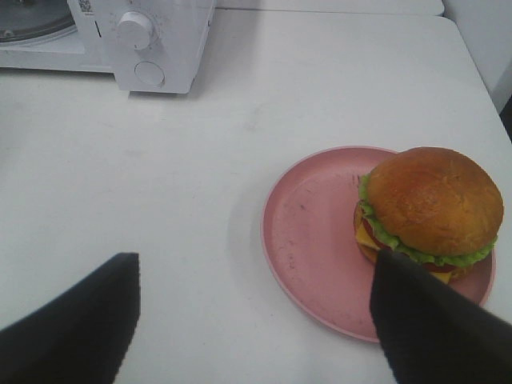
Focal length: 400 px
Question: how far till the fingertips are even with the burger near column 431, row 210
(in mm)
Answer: The burger near column 431, row 210 lies ahead of the gripper tips, along the gripper axis, by 163 millimeters.

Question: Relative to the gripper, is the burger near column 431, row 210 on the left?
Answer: No.

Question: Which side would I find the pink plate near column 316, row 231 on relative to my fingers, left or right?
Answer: Compared with the jaws, the pink plate near column 316, row 231 is off to the right.

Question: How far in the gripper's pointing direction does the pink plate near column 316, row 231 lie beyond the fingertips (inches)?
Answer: Measured along the approach axis, the fingertips are short of the pink plate near column 316, row 231 by 9.8 inches.

